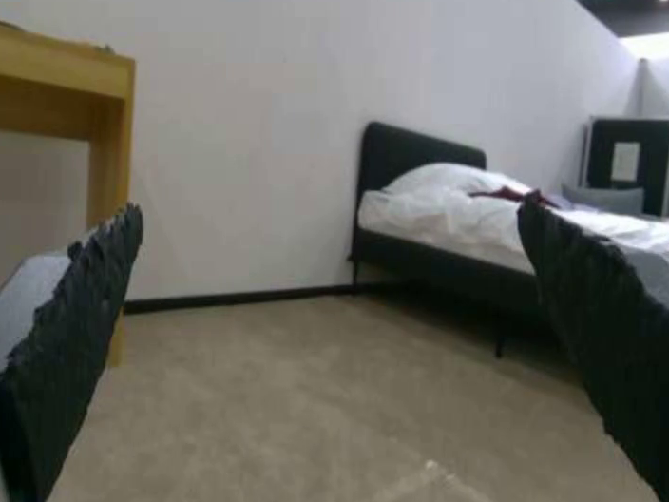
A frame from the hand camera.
Of the spot at pixel <269, 401> and the spot at pixel <335, 241>, the camera is farther from the spot at pixel <335, 241>.
The spot at pixel <122, 109> appears at a camera distance of 1.47 m.
The camera depth at the spot at pixel <440, 56> is 3.21 m.
The spot at pixel <569, 117> sits 4.74 m from the camera.
